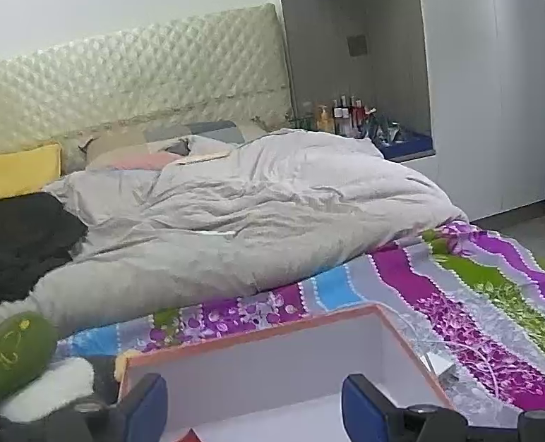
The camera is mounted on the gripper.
farther from viewpoint point (121, 297) vs point (157, 197) = point (157, 197)
proximity winner point (295, 244) vs point (280, 151) = point (295, 244)
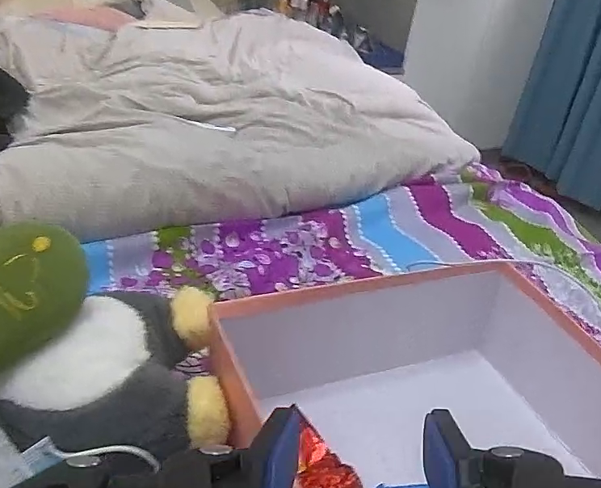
farther from viewpoint point (565, 350) vs point (504, 74) = point (504, 74)
proximity winner point (134, 147) vs point (342, 295) = point (342, 295)
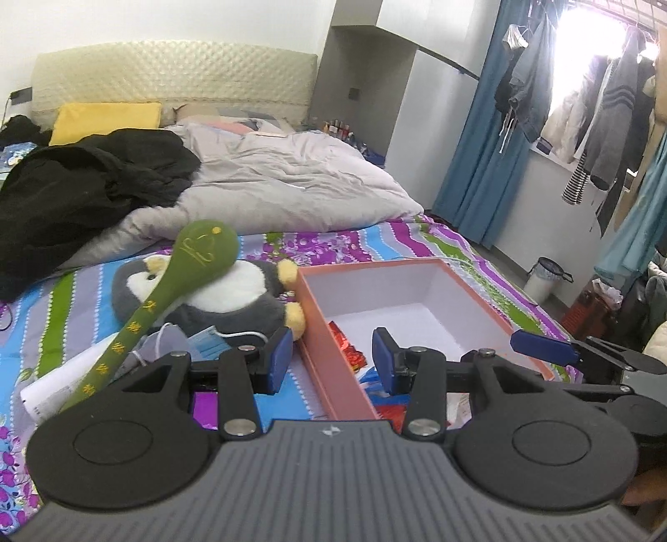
farther from viewpoint point (432, 216) vs point (189, 95) = point (432, 216)
proximity winner point (213, 267) vs point (420, 297) = point (213, 267)
